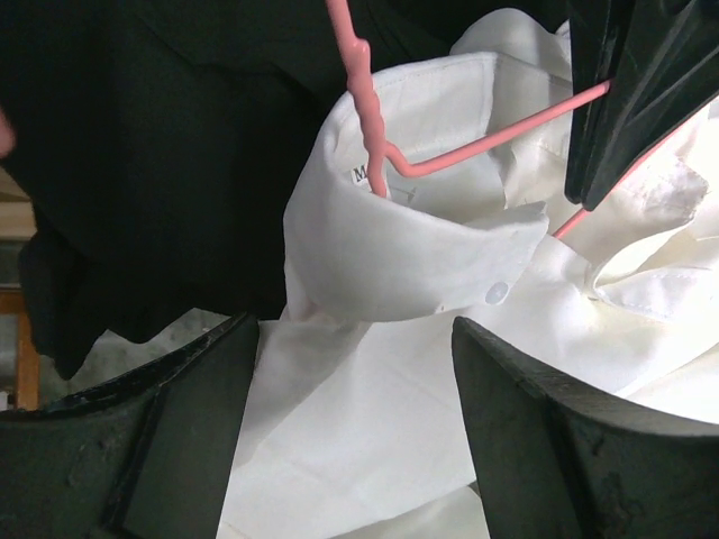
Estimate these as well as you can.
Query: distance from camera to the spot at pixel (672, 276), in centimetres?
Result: 21.2 cm
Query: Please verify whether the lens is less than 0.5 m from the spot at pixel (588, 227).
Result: yes
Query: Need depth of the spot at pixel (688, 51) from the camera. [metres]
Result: 0.157 m
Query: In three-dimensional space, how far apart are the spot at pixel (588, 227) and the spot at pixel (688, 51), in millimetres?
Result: 92 mm
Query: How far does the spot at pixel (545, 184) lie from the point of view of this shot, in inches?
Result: 9.0 in
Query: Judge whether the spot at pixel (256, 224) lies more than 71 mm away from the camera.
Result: yes
